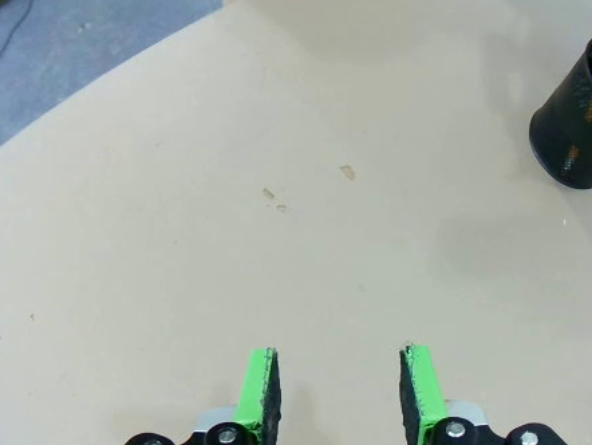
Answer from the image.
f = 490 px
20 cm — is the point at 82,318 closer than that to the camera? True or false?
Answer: False
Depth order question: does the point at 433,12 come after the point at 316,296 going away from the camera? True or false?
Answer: True
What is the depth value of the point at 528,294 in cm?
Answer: 31.6
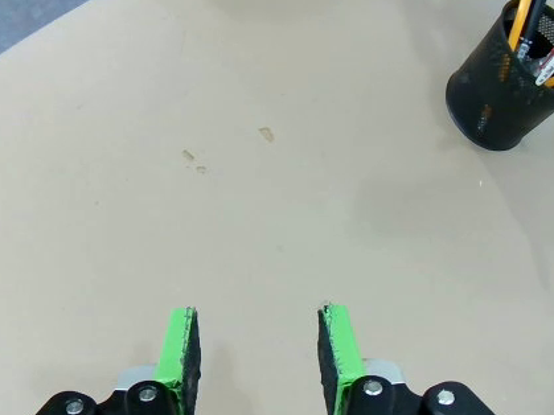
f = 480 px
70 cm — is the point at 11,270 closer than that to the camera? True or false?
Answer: True
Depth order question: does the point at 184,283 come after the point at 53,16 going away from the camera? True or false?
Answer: False
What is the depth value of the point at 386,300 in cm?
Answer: 32.2
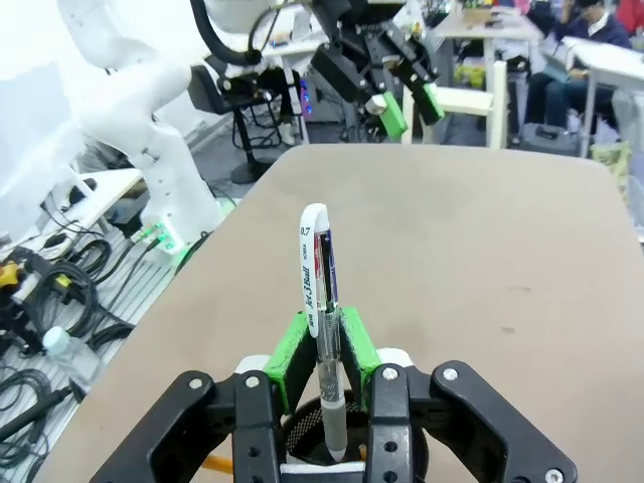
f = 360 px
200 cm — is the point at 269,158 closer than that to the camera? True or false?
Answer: False
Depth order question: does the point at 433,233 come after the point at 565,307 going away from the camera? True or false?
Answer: True
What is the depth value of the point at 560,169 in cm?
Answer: 48.6
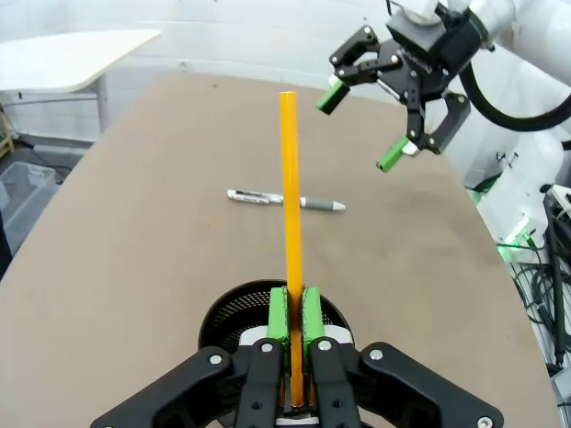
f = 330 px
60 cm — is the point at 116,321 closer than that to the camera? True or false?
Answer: True
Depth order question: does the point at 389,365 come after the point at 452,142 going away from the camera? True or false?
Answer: False
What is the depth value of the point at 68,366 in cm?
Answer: 20.7
